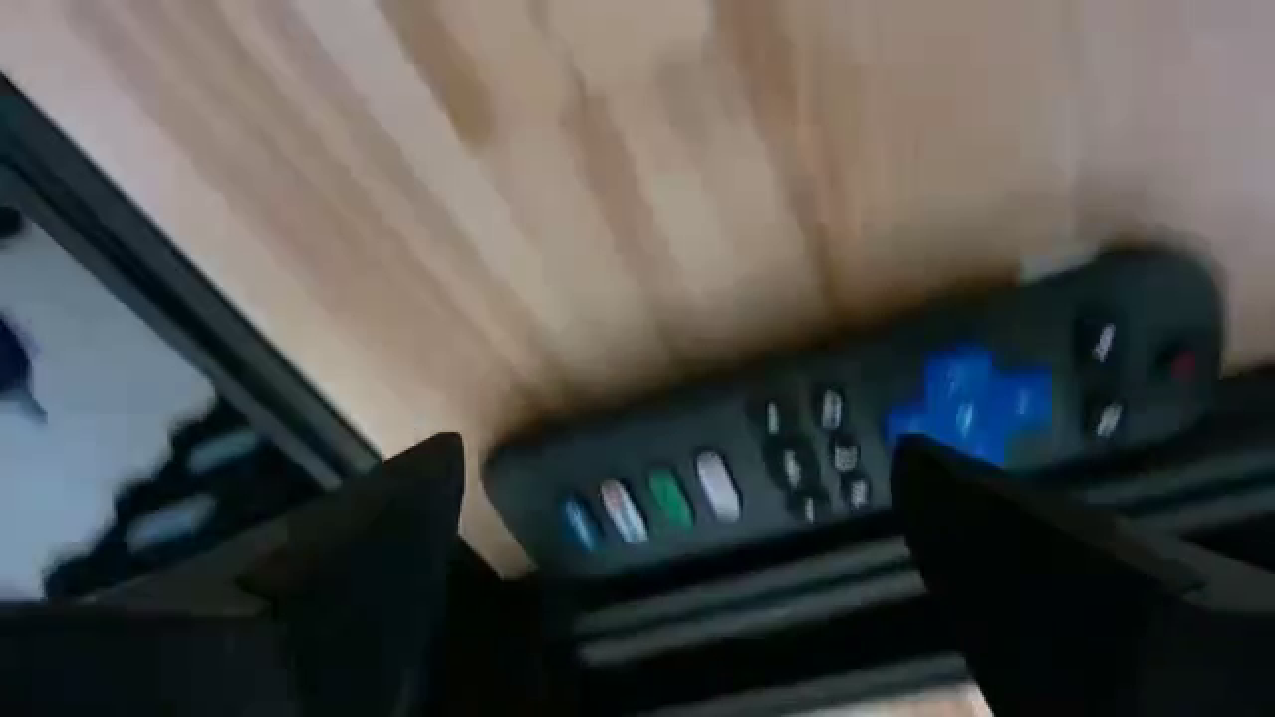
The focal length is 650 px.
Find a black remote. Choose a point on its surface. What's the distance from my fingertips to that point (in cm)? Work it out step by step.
Where the fingertips would meet: at (698, 470), depth ≈ 10.9 cm
Black remote: at (1046, 371), depth ≈ 12.4 cm
Ahead = object depth - fingertip depth = 12.4 - 10.9 = 1.5 cm
Right of the fingertips ≈ 6.9 cm
Down from the fingertips ≈ -1.6 cm
Distance = √(ahead² + right² + down²) = √(1.5² + 6.9² + (-1.6)²) = 7.2 cm
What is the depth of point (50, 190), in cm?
12.8
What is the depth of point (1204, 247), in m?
0.119
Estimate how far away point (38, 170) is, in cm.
12.6
